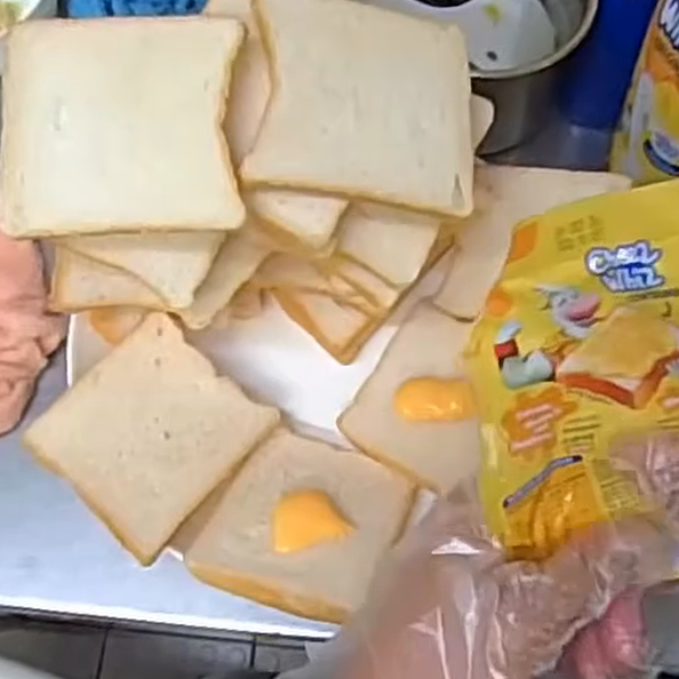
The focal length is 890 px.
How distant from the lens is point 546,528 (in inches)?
12.00

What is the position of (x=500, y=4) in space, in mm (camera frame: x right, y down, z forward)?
(91, -189, 498)

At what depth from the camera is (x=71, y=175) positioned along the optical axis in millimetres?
354

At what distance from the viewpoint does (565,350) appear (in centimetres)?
28.6

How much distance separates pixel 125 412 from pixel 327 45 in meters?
0.19

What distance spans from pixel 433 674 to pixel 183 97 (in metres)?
0.23

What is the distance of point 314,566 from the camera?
39.8cm

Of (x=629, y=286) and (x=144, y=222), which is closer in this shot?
(x=629, y=286)

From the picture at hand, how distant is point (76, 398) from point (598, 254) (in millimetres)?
255

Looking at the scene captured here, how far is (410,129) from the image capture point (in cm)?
37.2

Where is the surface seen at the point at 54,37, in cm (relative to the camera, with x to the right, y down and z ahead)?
(-11.3, -11.9, 35.0)

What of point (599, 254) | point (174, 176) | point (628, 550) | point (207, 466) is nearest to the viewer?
point (599, 254)

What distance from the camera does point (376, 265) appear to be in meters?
0.40

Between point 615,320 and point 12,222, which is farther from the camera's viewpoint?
point 12,222

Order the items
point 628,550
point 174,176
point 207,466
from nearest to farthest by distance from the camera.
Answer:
1. point 628,550
2. point 174,176
3. point 207,466

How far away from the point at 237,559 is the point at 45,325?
17.6 centimetres

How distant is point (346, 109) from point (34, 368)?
0.23 metres

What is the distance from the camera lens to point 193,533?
1.334 feet

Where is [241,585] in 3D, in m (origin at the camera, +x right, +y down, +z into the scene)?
(-0.043, 0.107, 0.390)

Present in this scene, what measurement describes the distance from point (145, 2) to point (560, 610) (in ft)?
1.42

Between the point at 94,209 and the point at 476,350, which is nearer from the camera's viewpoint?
the point at 476,350

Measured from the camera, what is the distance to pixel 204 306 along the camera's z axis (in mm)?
415

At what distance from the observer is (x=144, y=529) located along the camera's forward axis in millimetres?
402
